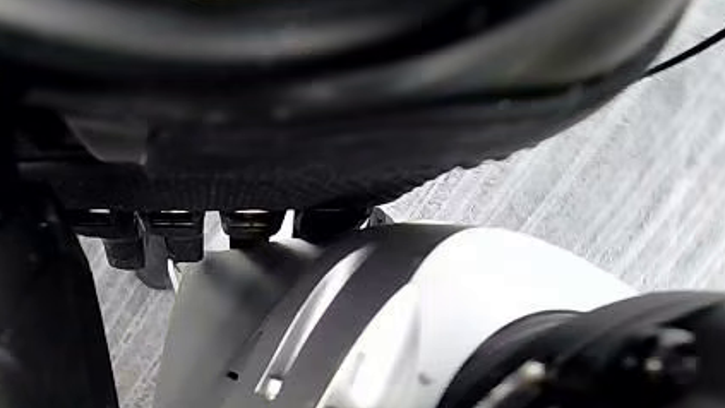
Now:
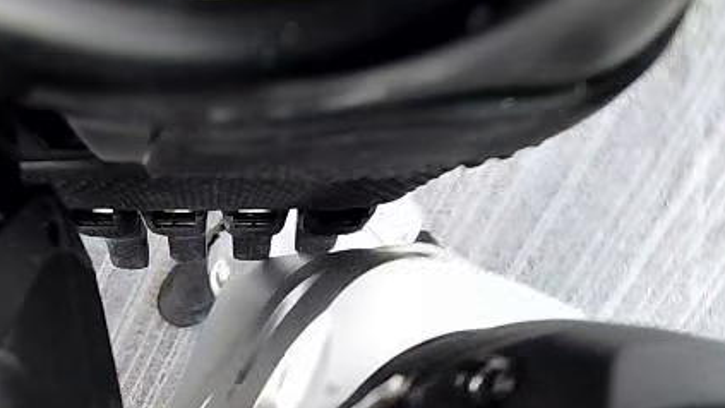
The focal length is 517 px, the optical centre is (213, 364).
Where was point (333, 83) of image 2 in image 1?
on the gripper
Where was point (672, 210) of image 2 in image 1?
[648, 231]
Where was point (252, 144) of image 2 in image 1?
on the gripper
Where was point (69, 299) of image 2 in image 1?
on the gripper
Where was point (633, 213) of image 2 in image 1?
[612, 230]
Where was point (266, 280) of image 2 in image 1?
hidden
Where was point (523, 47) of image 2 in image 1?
on the gripper
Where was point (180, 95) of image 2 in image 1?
on the gripper
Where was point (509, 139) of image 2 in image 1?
on the gripper
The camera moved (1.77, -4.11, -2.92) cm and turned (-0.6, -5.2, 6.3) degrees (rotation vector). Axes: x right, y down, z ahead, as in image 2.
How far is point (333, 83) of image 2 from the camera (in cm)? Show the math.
Same point in image 1: it moves with the camera, so can't triangulate
Depth by eye ≈ 4.6 cm
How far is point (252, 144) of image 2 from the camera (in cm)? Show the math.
Same point in image 1: it moves with the camera, so can't triangulate
Depth by eye ≈ 5.5 cm
